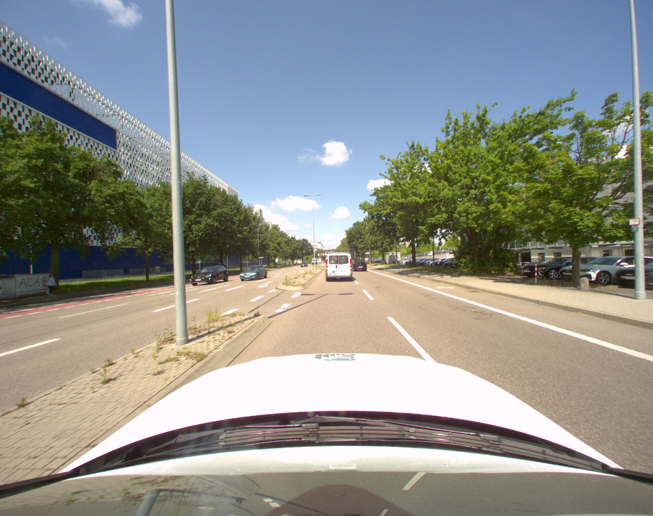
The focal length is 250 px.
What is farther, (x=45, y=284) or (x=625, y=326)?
(x=45, y=284)

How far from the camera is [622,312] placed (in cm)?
602

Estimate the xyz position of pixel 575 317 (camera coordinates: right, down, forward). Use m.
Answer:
(6.34, 1.48, 6.22)

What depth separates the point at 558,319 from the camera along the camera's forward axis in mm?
5966

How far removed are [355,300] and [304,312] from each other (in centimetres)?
255

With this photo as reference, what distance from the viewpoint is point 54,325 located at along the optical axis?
7.62 m

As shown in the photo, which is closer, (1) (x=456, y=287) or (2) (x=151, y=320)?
(2) (x=151, y=320)

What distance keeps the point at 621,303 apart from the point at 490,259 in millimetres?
12905

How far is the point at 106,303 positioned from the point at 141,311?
5.23m

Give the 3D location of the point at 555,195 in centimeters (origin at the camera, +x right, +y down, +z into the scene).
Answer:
(901, -243, 963)

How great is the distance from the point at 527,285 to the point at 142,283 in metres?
35.4

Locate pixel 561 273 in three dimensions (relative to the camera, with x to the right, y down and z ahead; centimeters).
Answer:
(1263, 82, 1312)

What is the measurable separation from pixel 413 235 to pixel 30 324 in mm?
24335

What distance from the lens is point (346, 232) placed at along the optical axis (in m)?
72.7

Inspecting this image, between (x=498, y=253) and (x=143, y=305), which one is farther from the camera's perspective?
(x=498, y=253)

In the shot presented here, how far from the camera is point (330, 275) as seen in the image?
16.7m

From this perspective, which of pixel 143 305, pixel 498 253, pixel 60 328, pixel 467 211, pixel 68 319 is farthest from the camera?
pixel 498 253

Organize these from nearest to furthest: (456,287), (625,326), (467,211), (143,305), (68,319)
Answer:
(625,326), (68,319), (143,305), (456,287), (467,211)

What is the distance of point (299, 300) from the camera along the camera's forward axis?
31.3 ft

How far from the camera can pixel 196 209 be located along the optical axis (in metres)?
40.0

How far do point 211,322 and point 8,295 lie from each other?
2178cm

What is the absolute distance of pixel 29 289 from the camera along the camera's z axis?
18264 mm

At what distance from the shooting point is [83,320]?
8244 millimetres
